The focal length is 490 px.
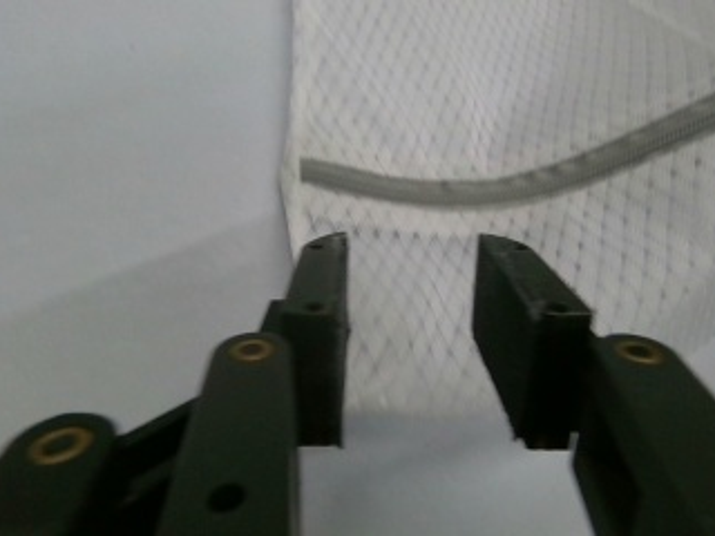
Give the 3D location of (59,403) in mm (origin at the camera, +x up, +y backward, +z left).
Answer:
(-32, -115, 71)

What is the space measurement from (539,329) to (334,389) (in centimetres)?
3.3

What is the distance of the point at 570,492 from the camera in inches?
5.78

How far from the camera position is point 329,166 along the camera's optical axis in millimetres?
157

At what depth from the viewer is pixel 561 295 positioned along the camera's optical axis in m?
0.079

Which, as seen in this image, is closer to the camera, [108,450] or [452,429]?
[108,450]

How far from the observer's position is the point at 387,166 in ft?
0.533

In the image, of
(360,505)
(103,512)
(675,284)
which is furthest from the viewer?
(675,284)

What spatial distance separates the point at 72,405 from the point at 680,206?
208mm

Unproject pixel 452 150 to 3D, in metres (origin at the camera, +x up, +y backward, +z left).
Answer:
(0.041, -0.170, -0.034)

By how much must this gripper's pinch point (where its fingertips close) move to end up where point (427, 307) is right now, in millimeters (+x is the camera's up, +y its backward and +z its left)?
(-5, -33, -9)

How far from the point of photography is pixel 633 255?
0.173 meters

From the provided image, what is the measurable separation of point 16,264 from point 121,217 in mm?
28

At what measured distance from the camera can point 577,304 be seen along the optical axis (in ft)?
0.250

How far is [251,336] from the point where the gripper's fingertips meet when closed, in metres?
0.047

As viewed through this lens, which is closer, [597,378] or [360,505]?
[597,378]

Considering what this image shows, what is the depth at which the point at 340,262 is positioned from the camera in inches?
3.71

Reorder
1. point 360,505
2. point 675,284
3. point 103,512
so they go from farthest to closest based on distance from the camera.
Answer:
point 675,284 > point 360,505 > point 103,512

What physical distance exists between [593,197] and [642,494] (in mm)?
144

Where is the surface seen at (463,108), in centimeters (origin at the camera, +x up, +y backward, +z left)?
(5.9, -17.8, -3.9)

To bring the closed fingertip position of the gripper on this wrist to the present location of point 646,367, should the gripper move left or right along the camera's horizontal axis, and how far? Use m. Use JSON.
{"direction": "right", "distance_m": 0.029}

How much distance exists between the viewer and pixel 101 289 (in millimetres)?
127

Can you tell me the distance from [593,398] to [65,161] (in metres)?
0.143

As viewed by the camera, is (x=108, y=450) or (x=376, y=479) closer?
(x=108, y=450)

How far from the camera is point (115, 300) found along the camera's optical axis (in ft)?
0.415

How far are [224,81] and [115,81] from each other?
3.3cm

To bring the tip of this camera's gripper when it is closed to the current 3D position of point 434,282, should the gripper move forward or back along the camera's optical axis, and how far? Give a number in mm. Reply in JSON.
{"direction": "forward", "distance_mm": 38}
